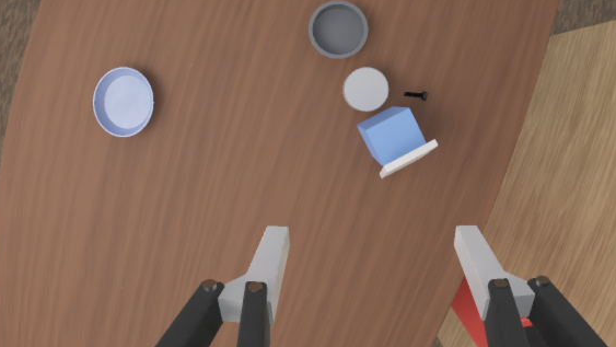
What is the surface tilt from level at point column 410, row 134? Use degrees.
0
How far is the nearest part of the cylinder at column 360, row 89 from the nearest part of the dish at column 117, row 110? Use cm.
19.1
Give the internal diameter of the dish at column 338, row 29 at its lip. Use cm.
5.0
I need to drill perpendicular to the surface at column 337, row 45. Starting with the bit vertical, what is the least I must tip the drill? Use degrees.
0
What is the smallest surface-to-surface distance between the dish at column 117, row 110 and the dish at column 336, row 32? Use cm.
16.7
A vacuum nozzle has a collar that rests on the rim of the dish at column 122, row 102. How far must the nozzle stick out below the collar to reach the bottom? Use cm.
1.2
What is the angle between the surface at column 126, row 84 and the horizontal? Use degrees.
0
